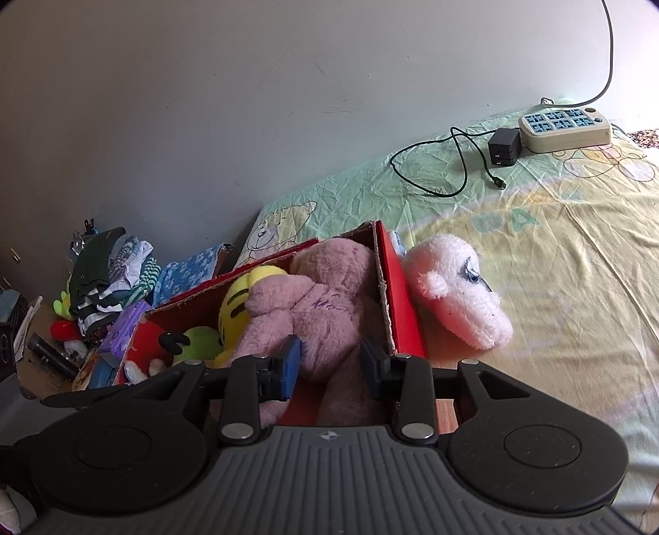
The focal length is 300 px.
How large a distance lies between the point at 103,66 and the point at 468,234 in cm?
83.8

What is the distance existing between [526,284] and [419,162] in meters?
0.331

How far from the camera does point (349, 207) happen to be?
1.718ft

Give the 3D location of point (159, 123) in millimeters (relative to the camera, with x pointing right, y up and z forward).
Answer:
(-398, 333, 577)

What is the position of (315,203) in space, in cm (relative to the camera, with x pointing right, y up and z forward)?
(-2.9, 12.5, 59.2)

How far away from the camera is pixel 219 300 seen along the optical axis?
28.9cm

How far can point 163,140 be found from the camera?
60.7 cm

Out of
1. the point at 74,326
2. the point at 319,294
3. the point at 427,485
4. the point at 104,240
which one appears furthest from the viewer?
the point at 74,326

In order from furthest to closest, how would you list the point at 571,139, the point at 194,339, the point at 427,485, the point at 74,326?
1. the point at 74,326
2. the point at 571,139
3. the point at 194,339
4. the point at 427,485

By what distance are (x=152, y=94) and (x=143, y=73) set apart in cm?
6.0

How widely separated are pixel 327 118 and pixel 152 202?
0.526 m

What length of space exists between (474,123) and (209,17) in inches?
22.61

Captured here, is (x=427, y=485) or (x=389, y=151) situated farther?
(x=389, y=151)

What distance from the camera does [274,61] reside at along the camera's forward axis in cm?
48.7

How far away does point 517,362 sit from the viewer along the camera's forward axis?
21.8 cm

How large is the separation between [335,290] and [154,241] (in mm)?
847

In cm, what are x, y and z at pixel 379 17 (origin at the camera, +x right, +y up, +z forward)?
(8.9, 45.1, 41.2)

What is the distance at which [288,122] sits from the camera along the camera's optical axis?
0.578 metres

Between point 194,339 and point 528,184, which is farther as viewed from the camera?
point 528,184

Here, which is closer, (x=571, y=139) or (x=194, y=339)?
(x=194, y=339)

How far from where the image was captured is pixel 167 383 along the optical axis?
0.075m

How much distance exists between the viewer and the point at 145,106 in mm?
543

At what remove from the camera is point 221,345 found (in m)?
0.264
